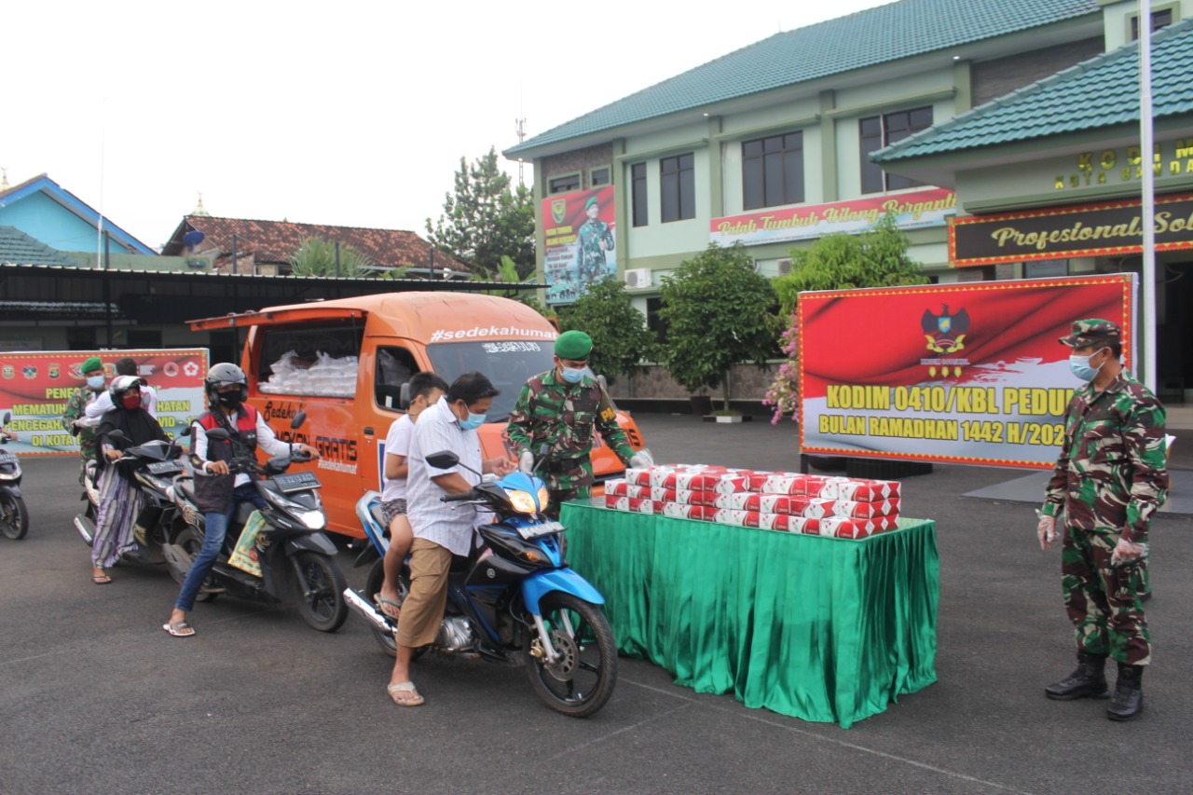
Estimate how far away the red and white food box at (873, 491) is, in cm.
500.0
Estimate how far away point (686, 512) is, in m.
5.457
